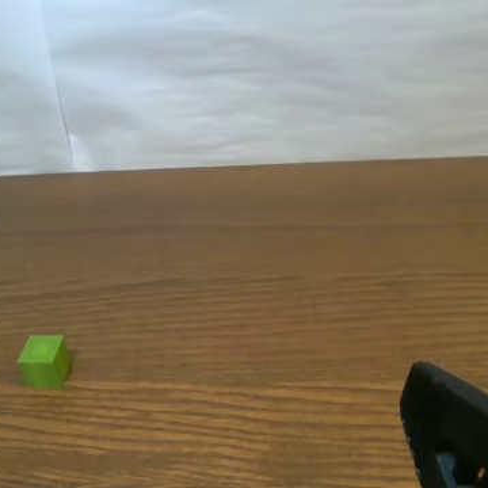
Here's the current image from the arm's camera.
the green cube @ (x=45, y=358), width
3.5 cm

